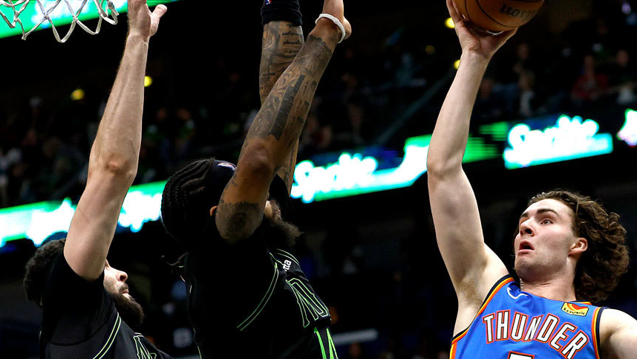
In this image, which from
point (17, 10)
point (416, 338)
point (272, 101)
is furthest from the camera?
point (416, 338)

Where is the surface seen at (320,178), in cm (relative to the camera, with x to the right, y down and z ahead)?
(2, -1, 1414)

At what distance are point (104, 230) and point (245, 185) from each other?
0.52m

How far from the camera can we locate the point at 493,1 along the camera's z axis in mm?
3901

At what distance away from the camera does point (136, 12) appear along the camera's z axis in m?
3.52

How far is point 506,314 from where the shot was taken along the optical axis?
3705 millimetres

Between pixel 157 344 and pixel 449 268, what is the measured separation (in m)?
11.0

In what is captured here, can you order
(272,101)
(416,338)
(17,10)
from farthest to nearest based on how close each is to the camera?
(416,338) → (17,10) → (272,101)

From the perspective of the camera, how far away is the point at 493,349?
3632mm

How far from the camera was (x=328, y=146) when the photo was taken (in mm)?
14119

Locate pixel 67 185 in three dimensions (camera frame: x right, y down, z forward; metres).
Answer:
(-3.42, 0.08, 15.22)

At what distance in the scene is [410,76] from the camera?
14.2 m

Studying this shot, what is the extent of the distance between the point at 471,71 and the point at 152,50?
14835 millimetres

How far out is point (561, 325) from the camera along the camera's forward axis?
3666 mm

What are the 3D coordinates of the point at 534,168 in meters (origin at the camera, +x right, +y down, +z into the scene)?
(2.61, -0.13, 13.48)

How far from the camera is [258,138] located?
3.20 meters

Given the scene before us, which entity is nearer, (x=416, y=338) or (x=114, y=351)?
(x=114, y=351)

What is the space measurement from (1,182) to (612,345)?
13.5 m

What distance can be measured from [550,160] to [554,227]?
369 inches

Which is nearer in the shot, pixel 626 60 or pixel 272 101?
pixel 272 101

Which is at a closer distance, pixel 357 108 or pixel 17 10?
pixel 17 10

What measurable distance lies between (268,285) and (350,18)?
50.1 feet

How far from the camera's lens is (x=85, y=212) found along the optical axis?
133 inches
